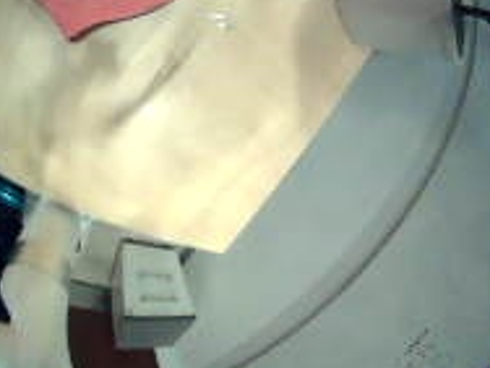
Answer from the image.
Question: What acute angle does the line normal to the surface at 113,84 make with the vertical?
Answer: 0 deg

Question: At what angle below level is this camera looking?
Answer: 49 deg

